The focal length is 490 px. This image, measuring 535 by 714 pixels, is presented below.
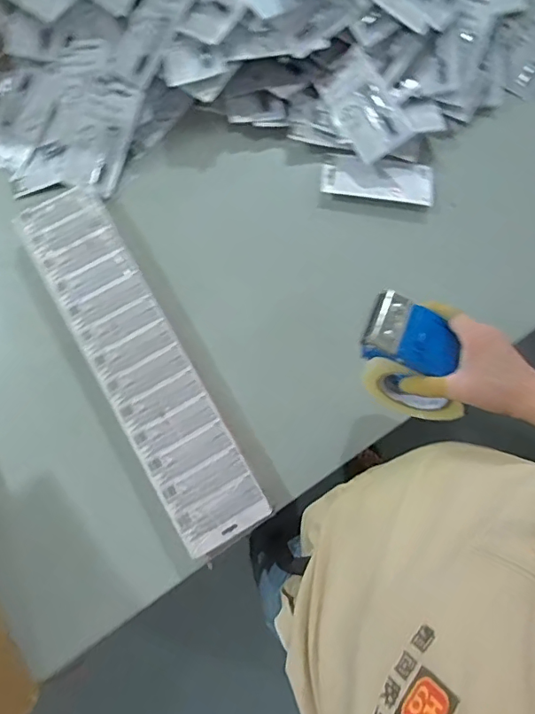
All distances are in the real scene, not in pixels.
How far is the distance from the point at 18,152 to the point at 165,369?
1.318 feet

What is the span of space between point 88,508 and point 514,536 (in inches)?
21.23

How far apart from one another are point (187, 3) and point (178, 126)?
154 mm

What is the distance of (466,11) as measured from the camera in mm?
707

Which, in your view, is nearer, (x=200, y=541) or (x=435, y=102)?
(x=200, y=541)

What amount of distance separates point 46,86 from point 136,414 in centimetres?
50.1

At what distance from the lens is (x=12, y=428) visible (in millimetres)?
666

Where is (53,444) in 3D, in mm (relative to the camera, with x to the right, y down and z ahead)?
(-287, 117, 662)

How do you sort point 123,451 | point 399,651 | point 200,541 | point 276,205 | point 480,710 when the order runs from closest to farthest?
point 480,710, point 399,651, point 200,541, point 123,451, point 276,205

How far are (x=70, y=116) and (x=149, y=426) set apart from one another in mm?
466

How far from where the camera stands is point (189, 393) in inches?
24.86

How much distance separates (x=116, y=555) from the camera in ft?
2.094

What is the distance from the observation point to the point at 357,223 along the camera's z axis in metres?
0.739

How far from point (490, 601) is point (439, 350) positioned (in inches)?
11.47

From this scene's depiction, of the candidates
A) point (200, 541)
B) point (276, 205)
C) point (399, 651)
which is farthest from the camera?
point (276, 205)

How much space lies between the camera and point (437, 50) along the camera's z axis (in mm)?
705

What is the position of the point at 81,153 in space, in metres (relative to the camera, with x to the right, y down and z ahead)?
(-0.273, -0.297, 0.722)

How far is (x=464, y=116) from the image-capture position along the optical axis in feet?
2.441

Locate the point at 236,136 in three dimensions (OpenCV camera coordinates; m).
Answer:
(-0.046, -0.330, 0.739)

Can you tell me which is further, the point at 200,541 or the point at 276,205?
the point at 276,205

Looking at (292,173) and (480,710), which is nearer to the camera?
(480,710)

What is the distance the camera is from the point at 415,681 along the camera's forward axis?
232 millimetres

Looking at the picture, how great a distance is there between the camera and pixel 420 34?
26.96 inches
